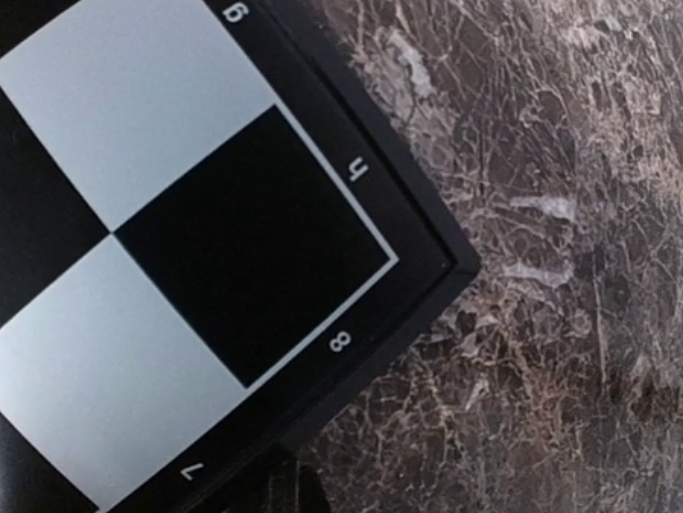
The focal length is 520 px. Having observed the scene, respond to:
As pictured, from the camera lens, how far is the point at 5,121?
0.062 meters

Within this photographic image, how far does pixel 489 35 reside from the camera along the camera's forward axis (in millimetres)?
113

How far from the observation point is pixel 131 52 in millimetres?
69

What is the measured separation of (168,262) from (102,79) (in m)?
0.029

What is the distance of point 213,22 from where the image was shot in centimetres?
7.4

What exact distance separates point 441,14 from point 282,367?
0.273 ft

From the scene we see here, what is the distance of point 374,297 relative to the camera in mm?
88

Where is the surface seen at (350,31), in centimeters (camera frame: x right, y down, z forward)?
(0.3, -4.6, 10.0)

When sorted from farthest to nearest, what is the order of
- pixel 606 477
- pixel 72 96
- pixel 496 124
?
1. pixel 606 477
2. pixel 496 124
3. pixel 72 96

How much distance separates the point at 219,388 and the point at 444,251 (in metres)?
0.046

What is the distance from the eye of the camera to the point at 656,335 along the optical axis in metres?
0.145

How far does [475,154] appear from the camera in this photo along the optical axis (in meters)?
0.113

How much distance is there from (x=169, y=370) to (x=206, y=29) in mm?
53

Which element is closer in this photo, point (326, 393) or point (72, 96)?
point (72, 96)

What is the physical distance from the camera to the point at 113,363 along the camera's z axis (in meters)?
0.071

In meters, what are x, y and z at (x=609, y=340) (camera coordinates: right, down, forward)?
(0.076, 0.024, 0.135)

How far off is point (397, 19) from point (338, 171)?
0.044 metres

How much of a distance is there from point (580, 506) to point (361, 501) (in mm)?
78

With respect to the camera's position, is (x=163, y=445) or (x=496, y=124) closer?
(x=163, y=445)

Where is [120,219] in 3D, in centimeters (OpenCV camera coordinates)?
(-3.2, -0.5, 7.0)

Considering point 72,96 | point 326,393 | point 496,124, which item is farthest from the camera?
point 496,124

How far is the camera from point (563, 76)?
123mm

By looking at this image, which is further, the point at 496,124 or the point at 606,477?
the point at 606,477
